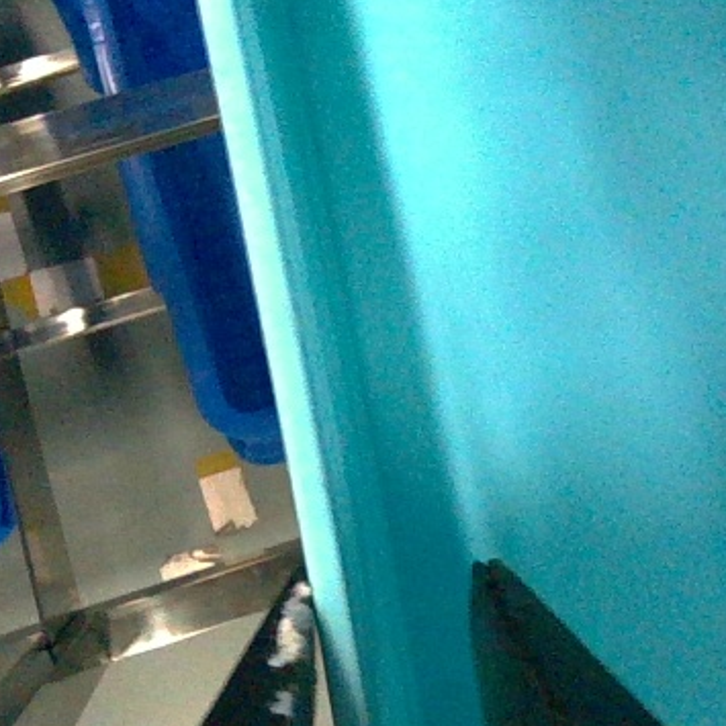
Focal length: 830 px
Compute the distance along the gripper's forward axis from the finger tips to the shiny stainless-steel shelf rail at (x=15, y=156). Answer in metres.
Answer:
0.207 metres
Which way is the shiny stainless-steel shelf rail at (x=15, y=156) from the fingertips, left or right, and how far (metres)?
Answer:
0.111 metres left
